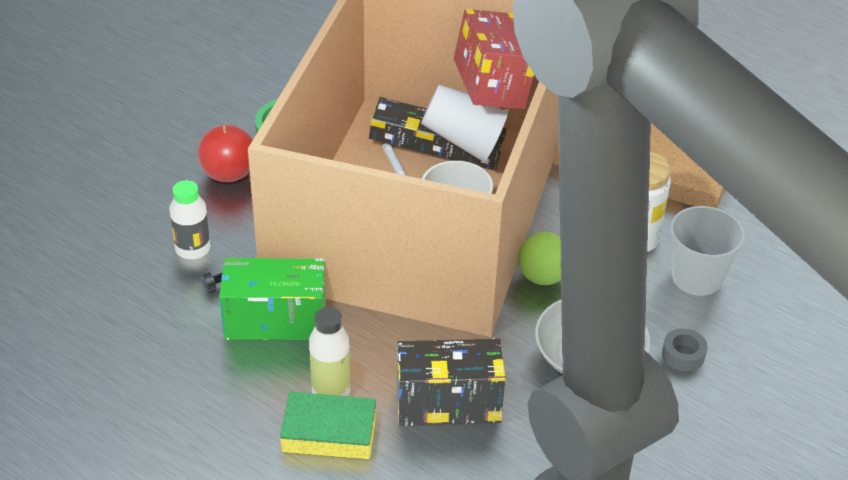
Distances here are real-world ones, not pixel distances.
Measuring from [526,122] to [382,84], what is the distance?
39.7 cm

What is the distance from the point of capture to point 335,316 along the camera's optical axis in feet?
5.04

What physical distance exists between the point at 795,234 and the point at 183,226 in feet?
3.12

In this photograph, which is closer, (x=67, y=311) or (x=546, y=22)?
(x=546, y=22)

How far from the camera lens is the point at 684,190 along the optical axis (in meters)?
1.86

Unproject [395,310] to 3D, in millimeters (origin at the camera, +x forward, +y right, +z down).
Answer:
(1706, -35, 86)

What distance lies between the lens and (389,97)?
1996mm

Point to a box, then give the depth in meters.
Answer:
(450, 381), 1.537 meters

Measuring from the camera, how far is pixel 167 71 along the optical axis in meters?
2.06

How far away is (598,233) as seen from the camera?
1.19 metres

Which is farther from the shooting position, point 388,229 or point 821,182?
point 388,229

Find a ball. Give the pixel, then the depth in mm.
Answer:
(541, 258), 1709 mm

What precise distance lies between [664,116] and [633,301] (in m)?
0.25

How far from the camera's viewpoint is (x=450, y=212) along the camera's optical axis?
1.57 metres

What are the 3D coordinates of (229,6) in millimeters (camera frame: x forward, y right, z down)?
(2181, -305, -366)

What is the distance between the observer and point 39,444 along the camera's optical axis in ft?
5.11

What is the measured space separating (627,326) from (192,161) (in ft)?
2.79

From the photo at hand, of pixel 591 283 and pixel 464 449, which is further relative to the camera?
pixel 464 449

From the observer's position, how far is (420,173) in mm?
1899
